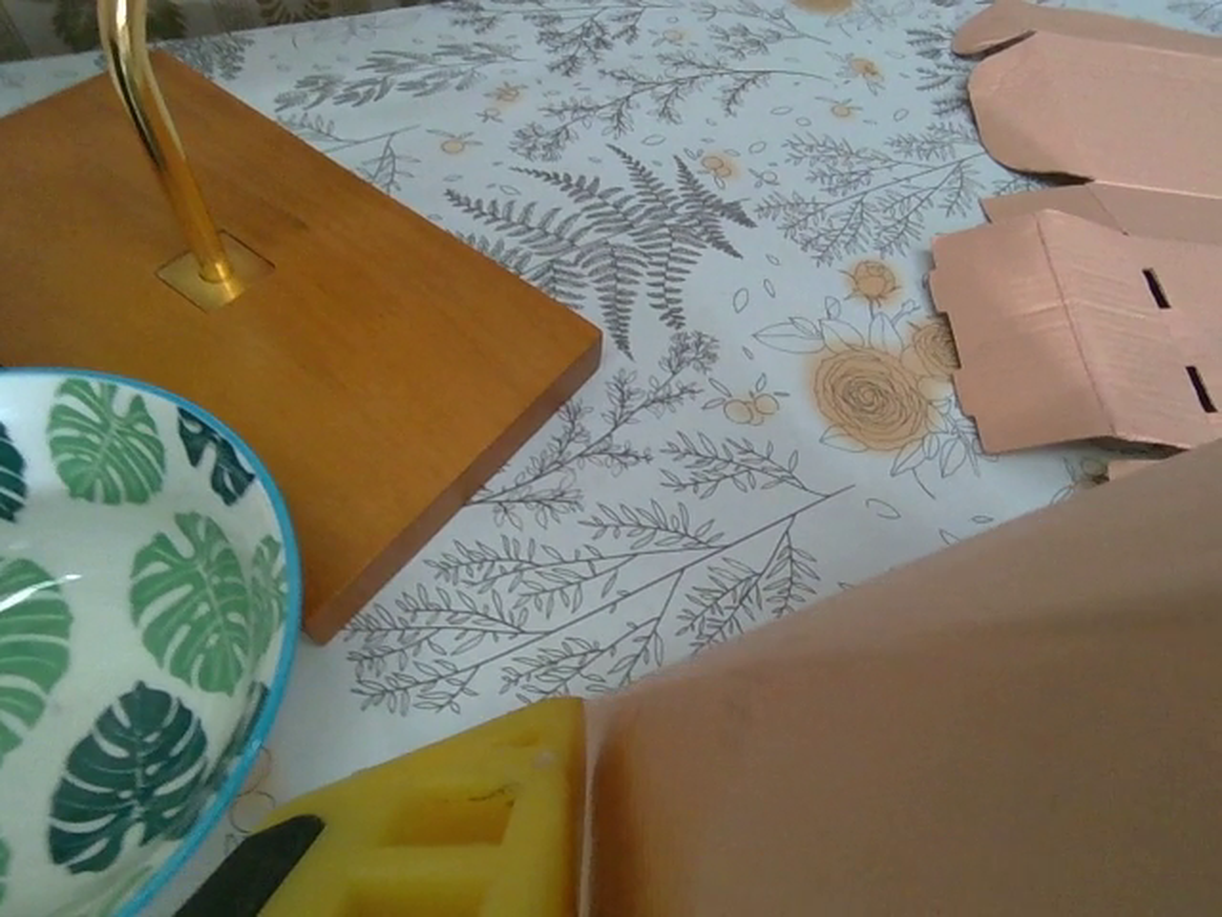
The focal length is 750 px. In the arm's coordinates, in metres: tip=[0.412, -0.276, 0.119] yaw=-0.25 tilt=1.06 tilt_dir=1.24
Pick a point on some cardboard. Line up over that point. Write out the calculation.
Cardboard: pixel (1083, 323)
Spot straight below the gripper: (578, 839)
Offset right in the image ≈ 0.168 m
Offset up in the image ≈ 0.155 m
Image right, in the arm's axes = (cos(yaw), sin(yaw)) = (cos(-0.25), sin(-0.25)) = (0.969, -0.247)
Image up, in the arm's axes = (-sin(yaw), cos(yaw)) = (0.247, 0.969)
Move = offset right × image right + offset up × image up = 0.168 × (0.969, -0.247) + 0.155 × (0.247, 0.969) = (0.201, 0.109) m
Target = tip + move = (0.412, -0.276) + (0.201, 0.109) = (0.613, -0.167) m
Distance to move = √(0.201² + 0.109²) = 0.229 m
Lined up to begin with (within 0.02 m)? 0.229 ≥ 0.02, so no
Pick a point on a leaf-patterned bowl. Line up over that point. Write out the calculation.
Leaf-patterned bowl: pixel (149, 574)
Spot straight below the gripper: (578, 839)
Offset right in the image ≈ -0.107 m
Offset up in the image ≈ 0.055 m
Image right, in the arm's axes = (cos(yaw), sin(yaw)) = (cos(-0.25), sin(-0.25)) = (0.969, -0.247)
Image up, in the arm's axes = (-sin(yaw), cos(yaw)) = (0.247, 0.969)
Move = offset right × image right + offset up × image up = -0.107 × (0.969, -0.247) + 0.055 × (0.247, 0.969) = (-0.090, 0.080) m
Target = tip + move = (0.412, -0.276) + (-0.090, 0.080) = (0.322, -0.196) m
Distance to move = √((-0.090)² + 0.080²) = 0.120 m
Lined up to begin with (within 0.02 m)? 0.120 ≥ 0.02, so no
